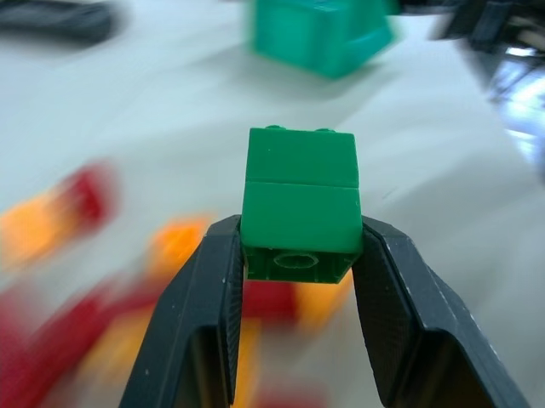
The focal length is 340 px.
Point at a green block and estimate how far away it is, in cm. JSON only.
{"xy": [300, 203], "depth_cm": 9.4}
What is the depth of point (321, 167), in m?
0.100
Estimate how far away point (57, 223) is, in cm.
21.0
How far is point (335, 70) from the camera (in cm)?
38.9
